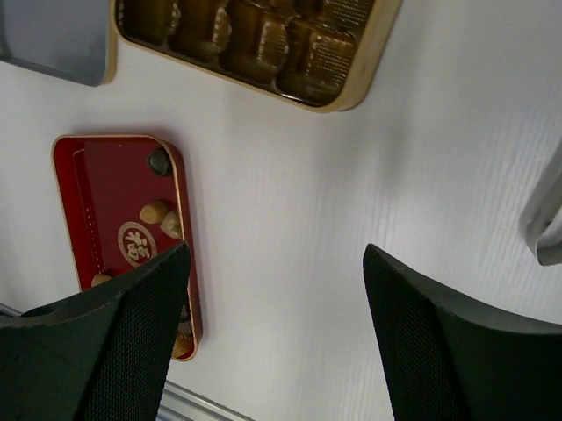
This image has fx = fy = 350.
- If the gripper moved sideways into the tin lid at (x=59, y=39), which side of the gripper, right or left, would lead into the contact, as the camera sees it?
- left
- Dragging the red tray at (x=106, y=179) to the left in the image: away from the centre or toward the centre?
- away from the centre
